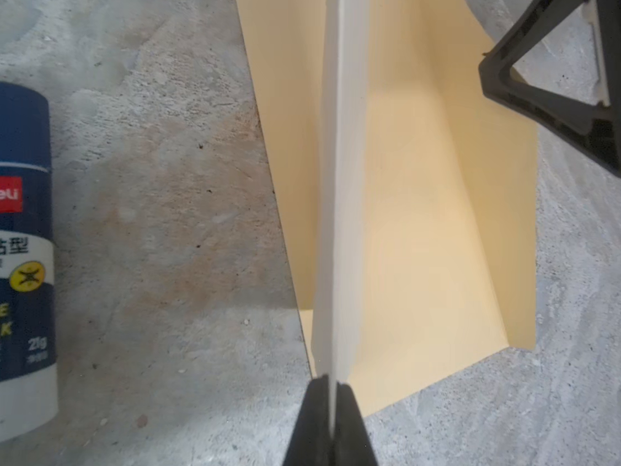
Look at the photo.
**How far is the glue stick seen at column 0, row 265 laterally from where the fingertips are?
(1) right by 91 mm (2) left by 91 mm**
2

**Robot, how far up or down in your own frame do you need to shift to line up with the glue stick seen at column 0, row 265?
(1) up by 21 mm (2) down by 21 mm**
1

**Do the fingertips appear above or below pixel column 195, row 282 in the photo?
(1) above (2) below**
2

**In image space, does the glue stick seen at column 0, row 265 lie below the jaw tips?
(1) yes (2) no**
2

